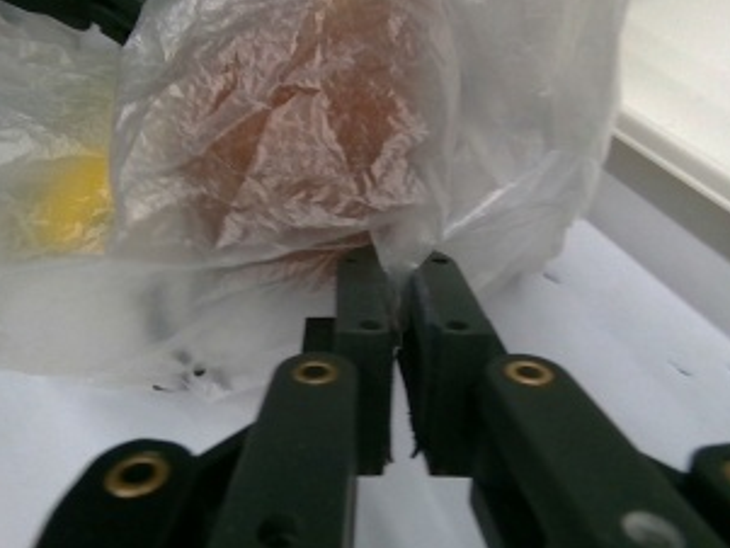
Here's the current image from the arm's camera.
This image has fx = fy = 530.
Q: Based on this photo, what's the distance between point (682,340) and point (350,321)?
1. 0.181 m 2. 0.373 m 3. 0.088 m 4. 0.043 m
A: 3
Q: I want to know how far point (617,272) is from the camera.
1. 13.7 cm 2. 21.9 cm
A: 1
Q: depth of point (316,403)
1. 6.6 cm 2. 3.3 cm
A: 1
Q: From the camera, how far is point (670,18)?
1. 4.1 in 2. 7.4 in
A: 2
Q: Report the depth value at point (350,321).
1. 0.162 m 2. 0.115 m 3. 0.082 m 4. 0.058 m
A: 3
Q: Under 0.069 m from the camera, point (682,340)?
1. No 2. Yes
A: 1
